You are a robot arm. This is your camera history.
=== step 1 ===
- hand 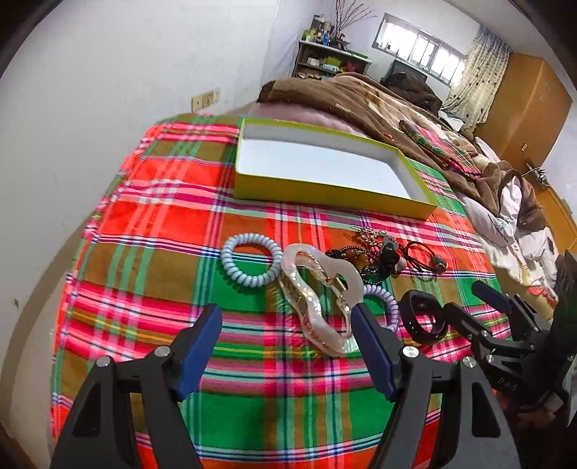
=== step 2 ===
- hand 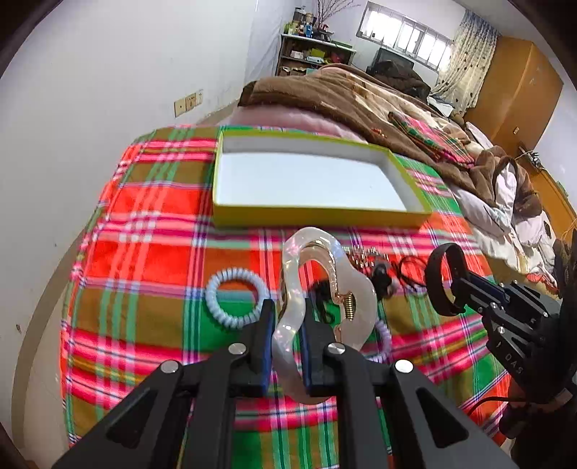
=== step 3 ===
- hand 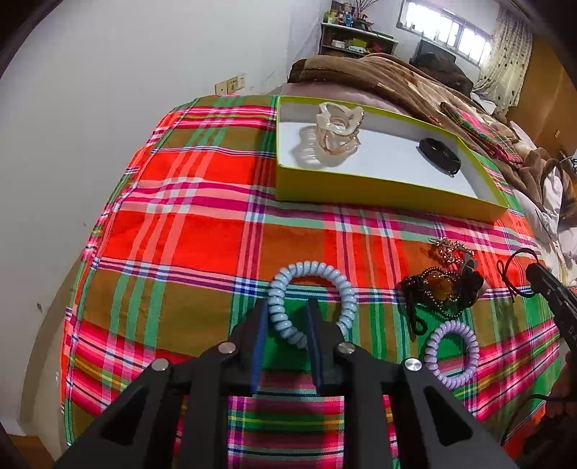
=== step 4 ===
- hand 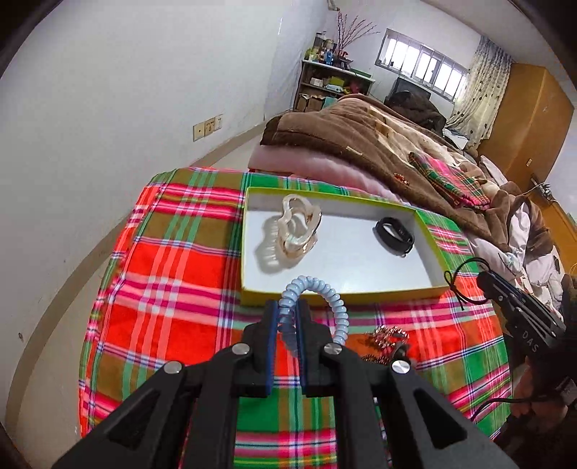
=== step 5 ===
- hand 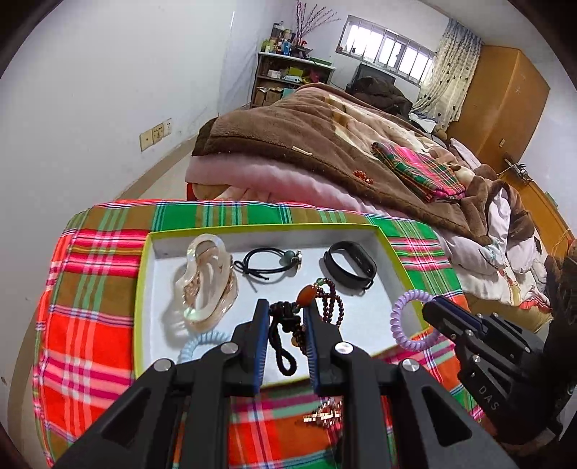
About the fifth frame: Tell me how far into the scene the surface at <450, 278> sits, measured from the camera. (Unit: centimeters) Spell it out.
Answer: Twenty-nine centimetres.
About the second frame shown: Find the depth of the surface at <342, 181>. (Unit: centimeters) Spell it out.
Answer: Twenty-nine centimetres.
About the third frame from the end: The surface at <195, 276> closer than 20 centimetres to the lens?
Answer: Yep.
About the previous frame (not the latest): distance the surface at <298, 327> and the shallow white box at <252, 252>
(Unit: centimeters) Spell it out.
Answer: Sixteen centimetres.
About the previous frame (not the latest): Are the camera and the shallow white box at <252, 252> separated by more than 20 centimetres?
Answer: Yep.
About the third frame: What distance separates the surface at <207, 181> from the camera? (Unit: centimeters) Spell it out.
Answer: Seventeen centimetres.
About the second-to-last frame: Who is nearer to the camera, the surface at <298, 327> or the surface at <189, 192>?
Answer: The surface at <298, 327>.
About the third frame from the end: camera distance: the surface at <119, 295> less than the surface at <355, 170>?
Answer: Yep.
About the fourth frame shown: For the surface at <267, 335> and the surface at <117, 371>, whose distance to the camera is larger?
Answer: The surface at <117, 371>.
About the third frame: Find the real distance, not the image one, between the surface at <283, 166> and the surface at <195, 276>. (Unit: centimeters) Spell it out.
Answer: Nine centimetres.
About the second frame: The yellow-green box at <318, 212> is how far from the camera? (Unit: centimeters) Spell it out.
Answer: Twenty-two centimetres.
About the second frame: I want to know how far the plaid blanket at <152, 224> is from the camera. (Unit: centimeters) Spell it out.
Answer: Twenty centimetres.
